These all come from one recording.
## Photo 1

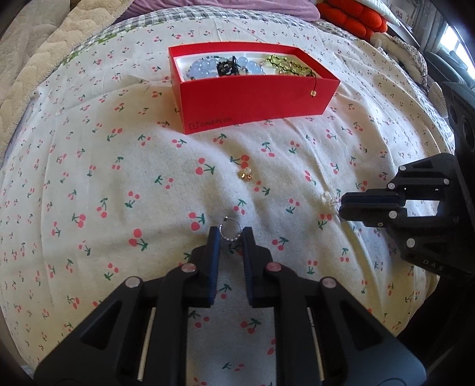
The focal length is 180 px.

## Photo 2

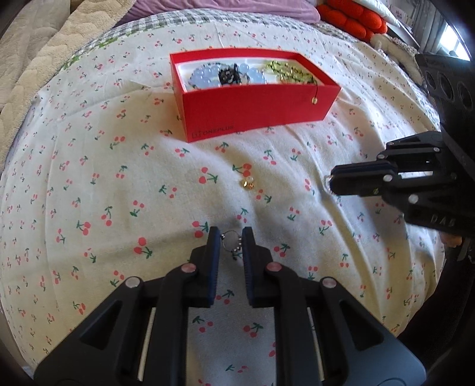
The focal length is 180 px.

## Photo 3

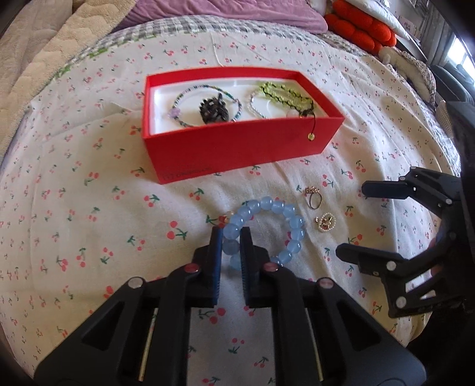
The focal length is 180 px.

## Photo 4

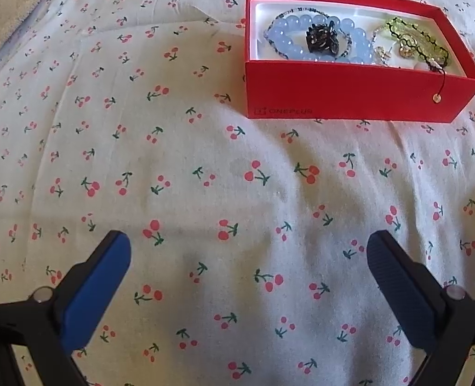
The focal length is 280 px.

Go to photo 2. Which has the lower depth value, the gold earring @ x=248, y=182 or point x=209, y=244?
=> Point x=209, y=244
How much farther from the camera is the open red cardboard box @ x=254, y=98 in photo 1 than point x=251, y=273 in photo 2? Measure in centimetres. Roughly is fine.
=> 7 cm
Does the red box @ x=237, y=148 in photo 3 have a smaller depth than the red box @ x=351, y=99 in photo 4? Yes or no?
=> Yes
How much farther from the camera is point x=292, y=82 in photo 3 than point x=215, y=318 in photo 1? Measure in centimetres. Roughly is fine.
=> 9 cm
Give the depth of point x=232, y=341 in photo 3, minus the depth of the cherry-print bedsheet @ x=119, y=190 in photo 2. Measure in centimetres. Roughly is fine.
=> -4 cm
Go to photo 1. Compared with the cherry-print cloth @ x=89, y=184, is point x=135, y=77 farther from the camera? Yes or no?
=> Yes
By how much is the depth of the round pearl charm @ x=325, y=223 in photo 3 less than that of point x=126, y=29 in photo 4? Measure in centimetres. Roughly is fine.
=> 8 cm
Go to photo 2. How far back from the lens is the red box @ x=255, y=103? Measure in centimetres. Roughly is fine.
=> 15 cm
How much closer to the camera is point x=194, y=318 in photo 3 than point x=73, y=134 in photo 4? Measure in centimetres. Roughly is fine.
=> 10 cm
